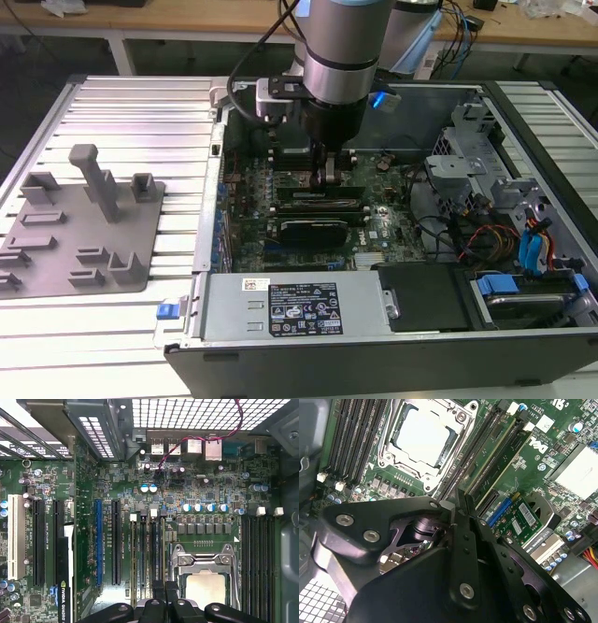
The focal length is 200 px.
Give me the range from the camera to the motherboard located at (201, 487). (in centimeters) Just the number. 21.9
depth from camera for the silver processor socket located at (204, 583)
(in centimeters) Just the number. 20.9
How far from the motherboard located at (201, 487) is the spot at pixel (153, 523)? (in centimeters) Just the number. 6.8
